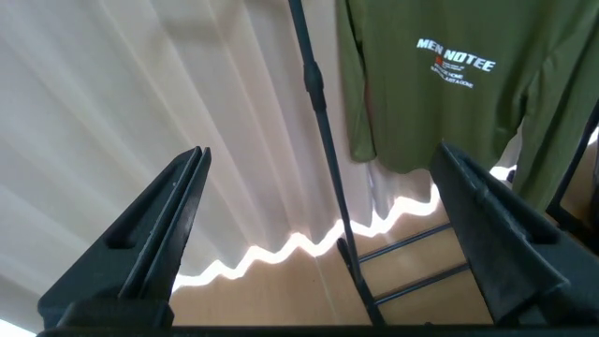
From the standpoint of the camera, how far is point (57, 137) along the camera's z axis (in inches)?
29.64

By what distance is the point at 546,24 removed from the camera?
43.7 centimetres

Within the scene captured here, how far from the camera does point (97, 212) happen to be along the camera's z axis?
37.12 inches

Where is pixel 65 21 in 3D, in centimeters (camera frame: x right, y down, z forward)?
(-44.4, -28.8, 59.8)

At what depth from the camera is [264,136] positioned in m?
0.915

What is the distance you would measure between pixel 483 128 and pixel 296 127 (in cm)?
46.6

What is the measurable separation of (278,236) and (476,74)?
893mm

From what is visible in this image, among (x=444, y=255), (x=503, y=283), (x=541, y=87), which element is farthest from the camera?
(x=444, y=255)

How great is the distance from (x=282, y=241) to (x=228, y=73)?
74.0cm

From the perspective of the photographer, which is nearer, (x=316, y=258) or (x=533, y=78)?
(x=533, y=78)

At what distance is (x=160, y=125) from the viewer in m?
0.803

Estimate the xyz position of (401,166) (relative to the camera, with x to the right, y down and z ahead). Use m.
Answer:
(0.296, -0.007, 0.842)

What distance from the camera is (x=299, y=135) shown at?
914 mm

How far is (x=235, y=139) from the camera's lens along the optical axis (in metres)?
0.861

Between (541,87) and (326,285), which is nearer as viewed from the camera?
(541,87)

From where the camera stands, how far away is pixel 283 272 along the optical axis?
1.220 meters

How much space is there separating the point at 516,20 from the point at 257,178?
742mm

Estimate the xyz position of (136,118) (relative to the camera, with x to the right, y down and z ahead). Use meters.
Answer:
(-0.393, -0.125, 0.763)

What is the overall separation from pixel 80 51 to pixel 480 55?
2.531 feet

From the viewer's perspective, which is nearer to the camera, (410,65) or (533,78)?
(533,78)

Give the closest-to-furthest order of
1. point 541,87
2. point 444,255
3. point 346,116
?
point 541,87 < point 346,116 < point 444,255

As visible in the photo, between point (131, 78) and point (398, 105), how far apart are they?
617 millimetres

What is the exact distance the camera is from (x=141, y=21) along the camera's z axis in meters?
0.620
